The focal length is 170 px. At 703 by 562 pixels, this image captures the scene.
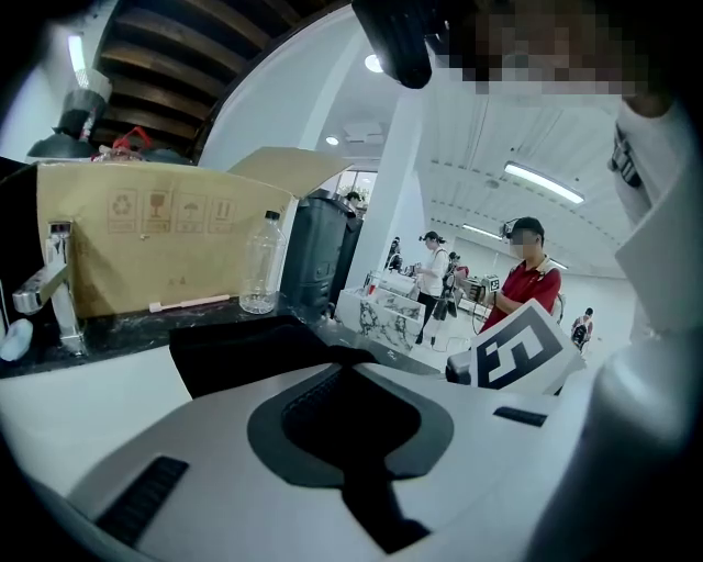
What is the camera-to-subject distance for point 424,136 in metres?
1.815

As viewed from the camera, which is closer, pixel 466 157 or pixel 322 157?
pixel 322 157

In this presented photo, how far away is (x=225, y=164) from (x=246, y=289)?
4.010 feet

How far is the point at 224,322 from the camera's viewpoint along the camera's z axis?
0.274 meters

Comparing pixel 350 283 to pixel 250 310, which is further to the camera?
pixel 350 283

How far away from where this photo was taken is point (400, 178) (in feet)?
3.964

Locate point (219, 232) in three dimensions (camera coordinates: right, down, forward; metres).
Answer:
(-0.257, -0.096, 0.273)

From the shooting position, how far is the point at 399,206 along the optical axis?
1300mm

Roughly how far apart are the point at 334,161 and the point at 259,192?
311mm

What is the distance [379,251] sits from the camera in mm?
1337

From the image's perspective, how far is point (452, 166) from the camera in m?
2.304

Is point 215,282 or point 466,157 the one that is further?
point 466,157

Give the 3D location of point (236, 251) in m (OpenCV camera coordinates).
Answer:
(-0.248, -0.064, 0.324)

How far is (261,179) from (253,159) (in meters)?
0.260

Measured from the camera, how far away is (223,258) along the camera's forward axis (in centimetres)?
30.5

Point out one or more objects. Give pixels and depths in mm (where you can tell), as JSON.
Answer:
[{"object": "dark bin", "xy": [320, 254], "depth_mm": 1039}, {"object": "cardboard box", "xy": [144, 242]}, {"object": "clear plastic bottle", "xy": [260, 263]}, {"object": "black bag", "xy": [242, 352]}]

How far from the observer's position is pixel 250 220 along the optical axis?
0.318 metres

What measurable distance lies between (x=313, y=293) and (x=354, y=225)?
0.814 meters
